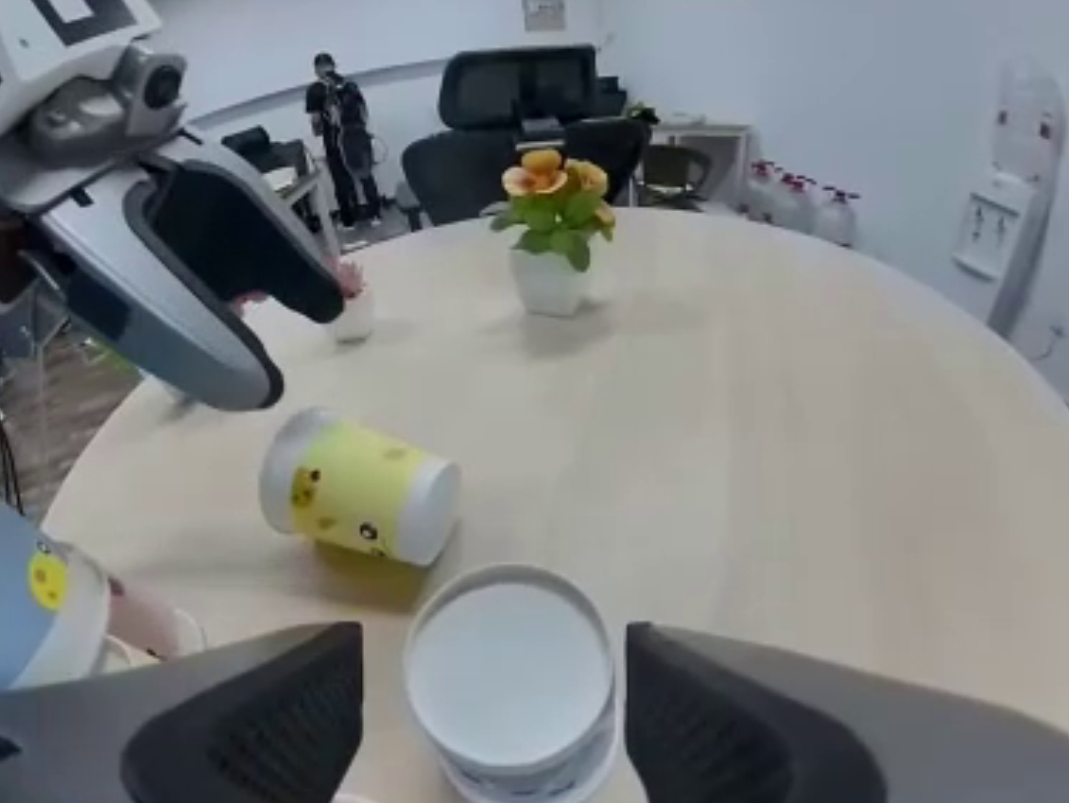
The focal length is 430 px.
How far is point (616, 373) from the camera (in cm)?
32.3
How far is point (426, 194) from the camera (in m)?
0.830
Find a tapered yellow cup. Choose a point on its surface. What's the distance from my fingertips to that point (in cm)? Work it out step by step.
Where the fingertips would meet: at (465, 624), depth ≈ 10.7 cm
Tapered yellow cup: at (358, 492), depth ≈ 18.7 cm
Ahead = object depth - fingertip depth = 18.7 - 10.7 = 8.0 cm
Right of the fingertips ≈ -5.3 cm
Down from the fingertips ≈ -2.2 cm
Total distance = √(ahead² + right² + down²) = √(8.0² + (-5.3)² + (-2.2)²) = 9.8 cm
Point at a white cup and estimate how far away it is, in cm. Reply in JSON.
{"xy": [517, 668], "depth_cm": 9.7}
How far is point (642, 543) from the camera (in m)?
0.209
